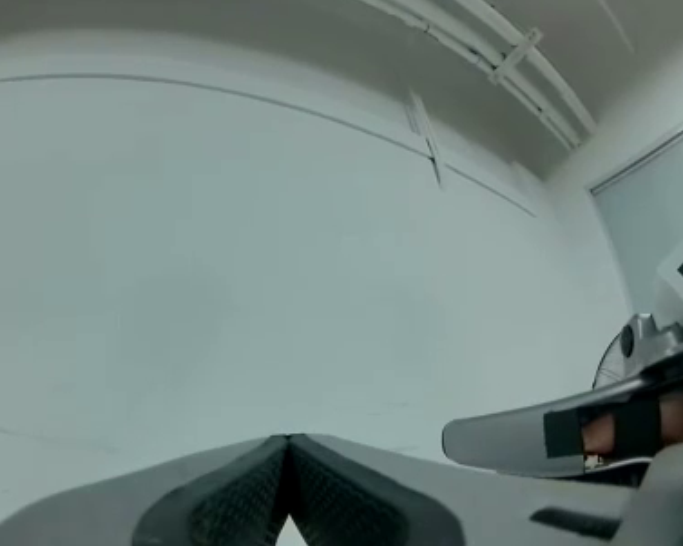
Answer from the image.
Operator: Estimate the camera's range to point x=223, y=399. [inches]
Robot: 19.5 in
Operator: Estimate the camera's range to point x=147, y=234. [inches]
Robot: 21.4 in
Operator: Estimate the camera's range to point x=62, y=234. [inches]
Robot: 17.2 in
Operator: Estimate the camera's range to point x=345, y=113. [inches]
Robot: 42.2 in
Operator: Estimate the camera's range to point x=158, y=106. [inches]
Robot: 27.3 in
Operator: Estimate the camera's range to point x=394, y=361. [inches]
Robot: 28.7 in
